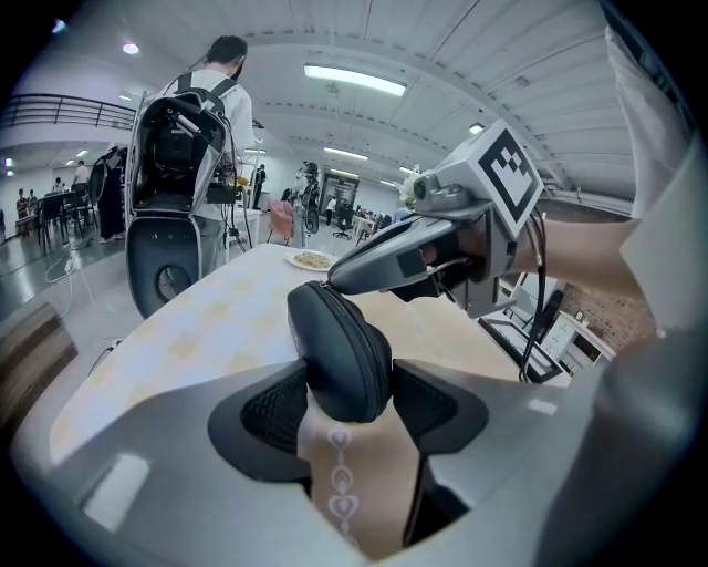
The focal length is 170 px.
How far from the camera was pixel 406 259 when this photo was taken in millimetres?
111

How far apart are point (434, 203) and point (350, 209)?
4779mm

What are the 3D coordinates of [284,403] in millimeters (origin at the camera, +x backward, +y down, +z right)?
(-63, 56, -30)

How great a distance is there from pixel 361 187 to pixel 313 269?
4991 mm

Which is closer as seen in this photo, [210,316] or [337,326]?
[337,326]

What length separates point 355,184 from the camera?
4453 millimetres

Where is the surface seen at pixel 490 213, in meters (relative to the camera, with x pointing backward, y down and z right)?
(-0.081, -0.041, 0.086)

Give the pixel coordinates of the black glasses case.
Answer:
(339, 346)

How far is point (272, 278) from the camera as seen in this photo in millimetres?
305

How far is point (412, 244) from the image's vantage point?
107mm

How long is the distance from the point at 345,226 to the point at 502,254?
4.766 meters

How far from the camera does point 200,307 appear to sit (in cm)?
18.0

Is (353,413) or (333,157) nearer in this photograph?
(353,413)

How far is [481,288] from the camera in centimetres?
12.2

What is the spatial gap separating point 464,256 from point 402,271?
54mm

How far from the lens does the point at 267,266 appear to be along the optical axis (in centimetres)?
34.4

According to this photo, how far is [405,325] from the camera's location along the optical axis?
0.269 m

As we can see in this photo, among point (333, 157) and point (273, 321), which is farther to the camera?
point (333, 157)
